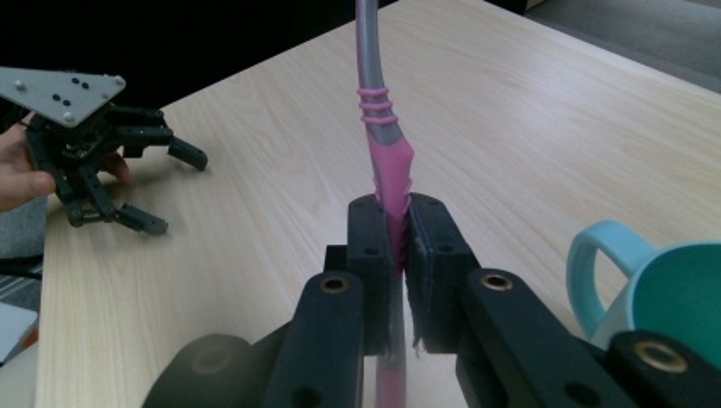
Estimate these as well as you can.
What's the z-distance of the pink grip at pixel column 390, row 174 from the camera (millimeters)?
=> around 99 mm
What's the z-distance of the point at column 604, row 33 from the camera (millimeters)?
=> around 1565 mm
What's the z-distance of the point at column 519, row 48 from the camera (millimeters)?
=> around 429 mm
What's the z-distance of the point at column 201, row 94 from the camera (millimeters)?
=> around 496 mm
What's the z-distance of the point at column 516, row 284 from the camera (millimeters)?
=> around 71 mm
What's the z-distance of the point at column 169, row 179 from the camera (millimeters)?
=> around 395 mm
